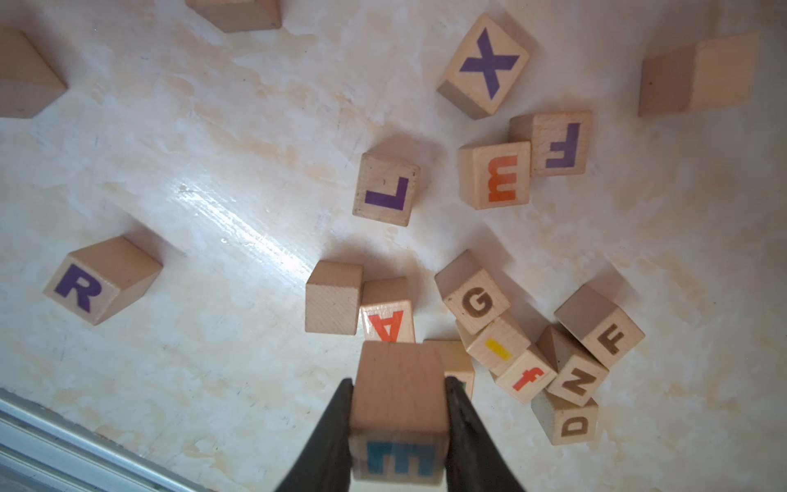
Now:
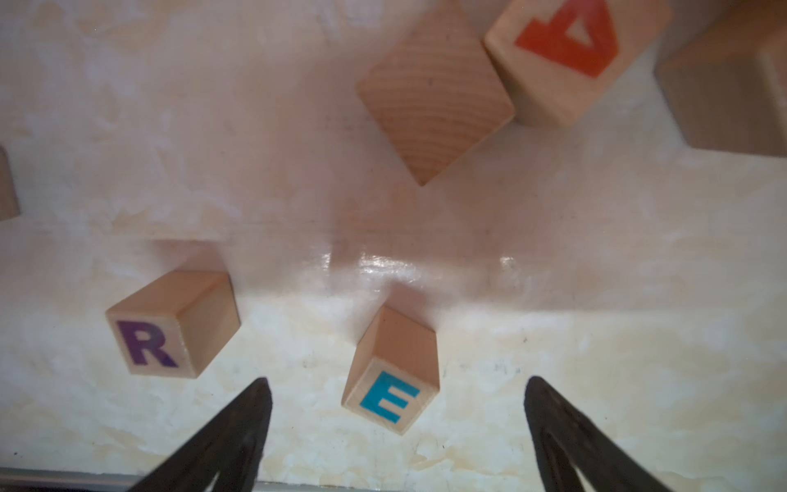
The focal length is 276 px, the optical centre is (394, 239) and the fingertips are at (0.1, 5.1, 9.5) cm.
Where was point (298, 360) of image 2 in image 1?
[163, 342]
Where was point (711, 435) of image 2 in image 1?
out of view
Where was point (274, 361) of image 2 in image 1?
[145, 331]
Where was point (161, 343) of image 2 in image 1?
[92, 294]
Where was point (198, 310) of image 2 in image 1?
[133, 287]
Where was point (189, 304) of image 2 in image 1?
[132, 283]
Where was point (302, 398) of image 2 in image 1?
[142, 366]
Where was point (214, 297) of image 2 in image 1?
[146, 280]
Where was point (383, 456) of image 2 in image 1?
[168, 434]
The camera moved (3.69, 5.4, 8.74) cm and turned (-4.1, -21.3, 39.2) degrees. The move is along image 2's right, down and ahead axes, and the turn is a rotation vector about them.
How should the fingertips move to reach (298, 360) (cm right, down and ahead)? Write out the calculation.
In image 1: (163, 342)
Lens distortion: small
With the camera's turn undone = (163, 342) rotated by (4.1, 21.3, -39.2) degrees = (383, 378)
Shift in x = 383 - 298 = 85 px
Pixels from centre = 383 - 394 = -11 px
Depth = (focal length * move right - pixels from centre * move ahead) / shift = (276 * 3.69 - (-11) * 8.74) / 85 = (1018.44 - (-96.14)) / 85 = 1114.58 / 85 = 13.1 cm
Right of the camera ≈ -4.6 cm
Down from the camera ≈ 5.4 cm
Offset = (right, down, depth) - fingertips = (-4.6, 5.4, 13.1) - (0.1, 5.1, 9.5) = (-4.7, 0.3, 3.6) cm
Between the fingers? no
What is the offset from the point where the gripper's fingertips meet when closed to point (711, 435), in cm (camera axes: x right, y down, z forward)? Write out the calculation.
In image 1: out of view, so can't triangulate
Depth by eye ≈ 13.6 cm
Right of the camera ≈ 15.6 cm
Down from the camera ≈ 9.1 cm
Offset = (right, down, depth) - fingertips = (15.6, 9.1, 13.6) - (0.1, 5.1, 9.5) = (15.5, 4.0, 4.1) cm
Between the fingers? no
